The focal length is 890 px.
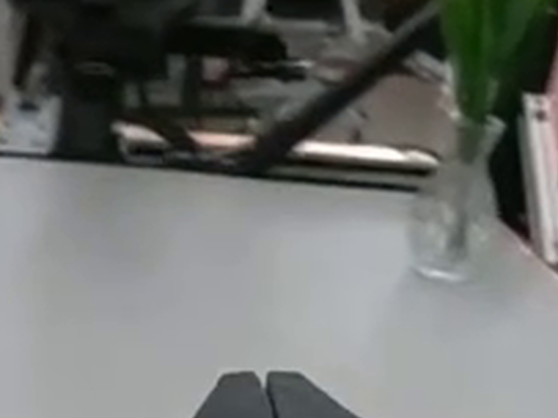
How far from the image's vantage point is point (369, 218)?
0.743m

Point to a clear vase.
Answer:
(457, 199)

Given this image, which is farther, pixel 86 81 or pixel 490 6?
pixel 86 81

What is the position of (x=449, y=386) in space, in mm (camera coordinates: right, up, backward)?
(94, -100, -507)

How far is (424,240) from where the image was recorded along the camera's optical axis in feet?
2.167

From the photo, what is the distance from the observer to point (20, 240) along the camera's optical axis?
600mm

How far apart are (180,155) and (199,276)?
0.755 ft

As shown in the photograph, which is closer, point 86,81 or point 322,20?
point 322,20

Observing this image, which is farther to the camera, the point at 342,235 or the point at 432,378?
the point at 342,235

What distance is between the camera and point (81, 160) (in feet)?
2.533

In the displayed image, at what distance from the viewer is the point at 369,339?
0.543m

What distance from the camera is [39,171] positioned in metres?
0.736

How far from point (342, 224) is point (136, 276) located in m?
0.205

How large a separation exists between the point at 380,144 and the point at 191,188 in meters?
0.226

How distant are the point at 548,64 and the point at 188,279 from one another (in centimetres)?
39.7

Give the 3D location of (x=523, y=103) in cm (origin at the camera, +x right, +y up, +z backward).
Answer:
(20.8, 8.9, -80.2)

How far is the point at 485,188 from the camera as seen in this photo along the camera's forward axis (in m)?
0.653

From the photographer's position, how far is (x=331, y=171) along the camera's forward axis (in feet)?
2.740
